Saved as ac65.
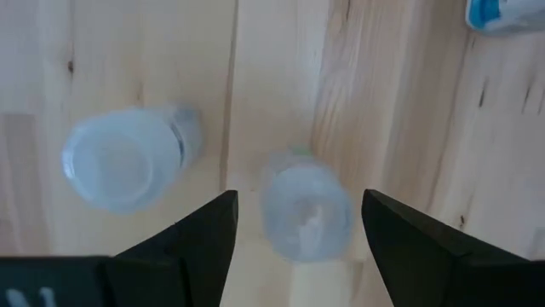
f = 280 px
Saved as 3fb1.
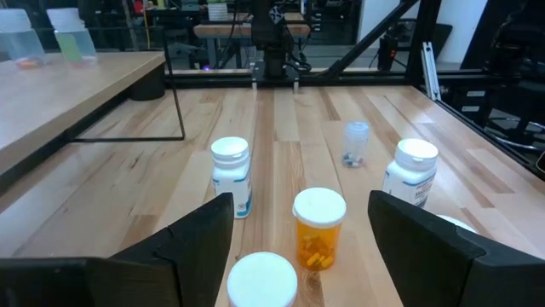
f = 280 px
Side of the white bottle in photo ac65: left.
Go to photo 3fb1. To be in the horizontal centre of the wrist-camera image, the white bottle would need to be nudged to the left.
